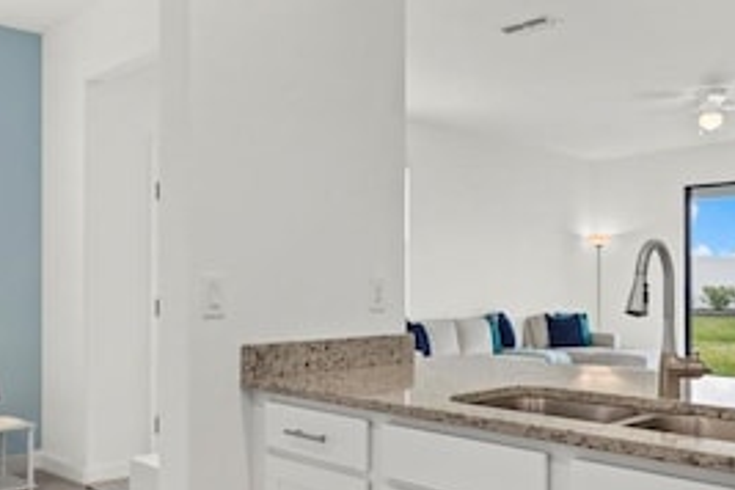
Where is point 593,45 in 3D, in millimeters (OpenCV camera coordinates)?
(1356, -1207, 4983)

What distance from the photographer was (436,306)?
293 inches

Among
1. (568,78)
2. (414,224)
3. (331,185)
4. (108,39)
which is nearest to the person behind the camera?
(331,185)

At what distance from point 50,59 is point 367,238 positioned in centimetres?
309

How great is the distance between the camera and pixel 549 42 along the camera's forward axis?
4.92 metres

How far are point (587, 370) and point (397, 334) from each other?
0.62 metres

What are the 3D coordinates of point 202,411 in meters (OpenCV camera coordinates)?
(-0.47, 0.47, 2.11)

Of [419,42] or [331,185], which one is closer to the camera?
[331,185]

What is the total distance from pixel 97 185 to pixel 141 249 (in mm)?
488

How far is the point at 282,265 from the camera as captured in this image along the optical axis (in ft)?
7.61

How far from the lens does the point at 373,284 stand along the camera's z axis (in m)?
2.59

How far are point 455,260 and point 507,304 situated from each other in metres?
1.02

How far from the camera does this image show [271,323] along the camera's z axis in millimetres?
2283

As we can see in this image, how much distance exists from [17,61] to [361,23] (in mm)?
2991

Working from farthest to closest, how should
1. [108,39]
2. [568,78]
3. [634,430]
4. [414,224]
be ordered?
[414,224], [568,78], [108,39], [634,430]

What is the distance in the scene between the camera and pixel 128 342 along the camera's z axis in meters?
4.59

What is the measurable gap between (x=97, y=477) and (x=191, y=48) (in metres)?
3.10

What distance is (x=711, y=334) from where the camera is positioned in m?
8.65

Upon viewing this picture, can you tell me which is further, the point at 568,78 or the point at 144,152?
the point at 568,78

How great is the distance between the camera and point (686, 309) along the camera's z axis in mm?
8676

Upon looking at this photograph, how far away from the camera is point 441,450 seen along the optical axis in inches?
67.8

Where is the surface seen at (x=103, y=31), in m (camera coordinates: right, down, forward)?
(-1.47, -1.17, 4.24)
